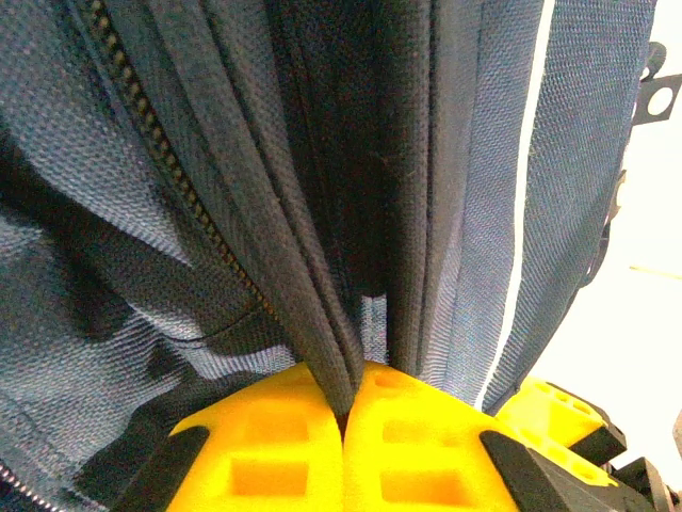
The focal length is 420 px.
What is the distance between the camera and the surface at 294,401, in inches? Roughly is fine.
It's about 3 in away.
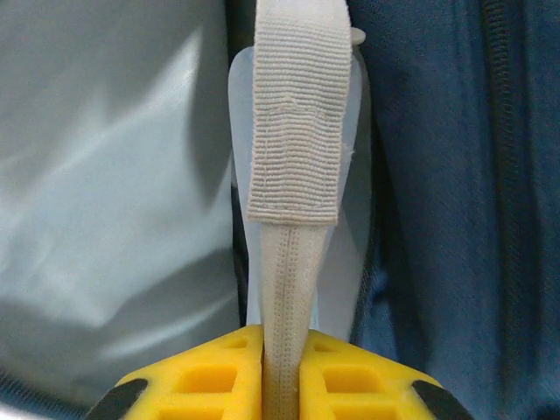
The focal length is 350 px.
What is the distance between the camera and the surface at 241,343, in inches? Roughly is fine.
It's about 3 in away.
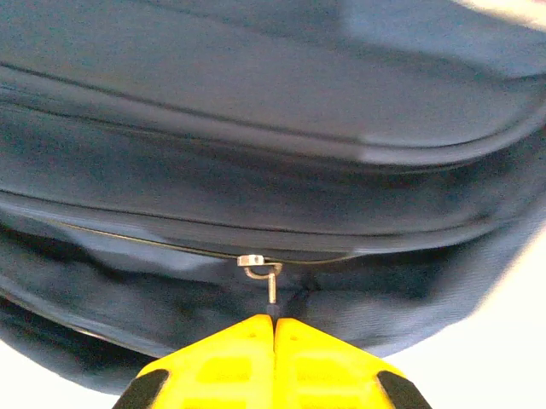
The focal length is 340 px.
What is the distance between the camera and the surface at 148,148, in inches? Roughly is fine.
It's about 5 in away.
